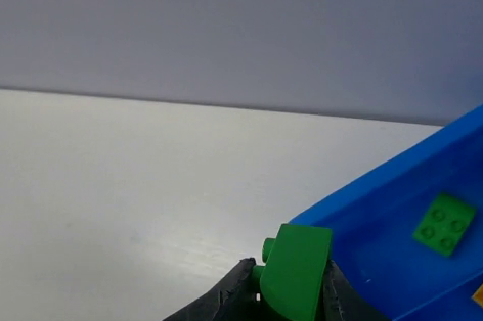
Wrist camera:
For the green brick located at (447, 220) versus the blue bin located at (418, 286) in the camera frame, the vertical direction is up.
The direction the green brick located at (447, 220) must move sideways to be horizontally centred in the image is left.
